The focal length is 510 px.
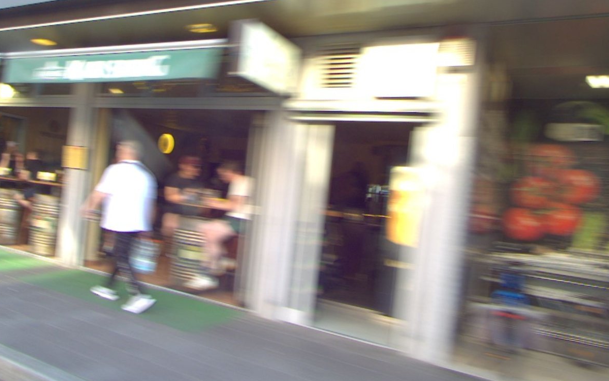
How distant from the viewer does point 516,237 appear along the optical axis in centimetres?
729

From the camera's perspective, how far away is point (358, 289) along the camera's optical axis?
7.81m

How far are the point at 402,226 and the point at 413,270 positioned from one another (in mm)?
1303

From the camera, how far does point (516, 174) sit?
24.2ft

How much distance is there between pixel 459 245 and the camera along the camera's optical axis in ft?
16.0

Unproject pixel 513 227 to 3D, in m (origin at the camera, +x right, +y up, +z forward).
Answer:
(2.86, -0.50, 7.35)

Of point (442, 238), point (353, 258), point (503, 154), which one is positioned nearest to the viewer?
point (442, 238)

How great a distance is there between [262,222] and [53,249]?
3863mm

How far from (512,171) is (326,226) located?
284cm

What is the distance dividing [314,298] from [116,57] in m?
3.22

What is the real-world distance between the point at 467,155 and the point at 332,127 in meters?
1.79

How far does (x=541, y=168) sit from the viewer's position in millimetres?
7239

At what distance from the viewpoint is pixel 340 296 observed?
7057 millimetres

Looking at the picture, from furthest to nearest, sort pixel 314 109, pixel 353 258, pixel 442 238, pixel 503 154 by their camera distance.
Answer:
pixel 353 258, pixel 503 154, pixel 314 109, pixel 442 238

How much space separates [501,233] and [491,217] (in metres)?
0.25

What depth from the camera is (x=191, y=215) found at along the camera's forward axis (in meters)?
6.30

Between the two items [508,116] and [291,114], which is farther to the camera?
[508,116]

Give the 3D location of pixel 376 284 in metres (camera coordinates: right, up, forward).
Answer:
(1.22, -1.57, 8.96)

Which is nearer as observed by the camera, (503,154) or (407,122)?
(407,122)

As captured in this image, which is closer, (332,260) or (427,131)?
(427,131)

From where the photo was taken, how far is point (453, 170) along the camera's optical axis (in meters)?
4.77

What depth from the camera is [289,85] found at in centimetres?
534

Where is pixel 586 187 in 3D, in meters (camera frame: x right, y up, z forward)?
(3.63, 0.03, 7.04)
